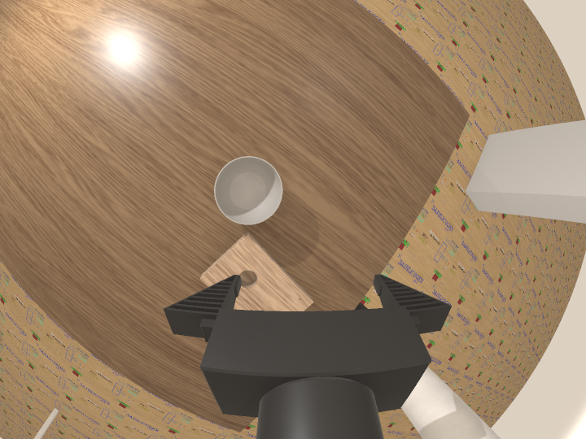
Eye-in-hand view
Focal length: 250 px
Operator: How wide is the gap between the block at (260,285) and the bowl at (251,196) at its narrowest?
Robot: 0.7 inches
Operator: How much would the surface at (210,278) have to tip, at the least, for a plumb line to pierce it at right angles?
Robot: 0°
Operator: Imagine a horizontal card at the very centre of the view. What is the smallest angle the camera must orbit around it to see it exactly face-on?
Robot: 12°
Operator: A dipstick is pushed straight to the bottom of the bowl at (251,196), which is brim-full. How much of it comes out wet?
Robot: 1.5 inches
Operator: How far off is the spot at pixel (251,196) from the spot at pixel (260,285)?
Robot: 5.4 inches
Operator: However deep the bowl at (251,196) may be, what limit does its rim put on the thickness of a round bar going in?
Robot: 3.6 inches
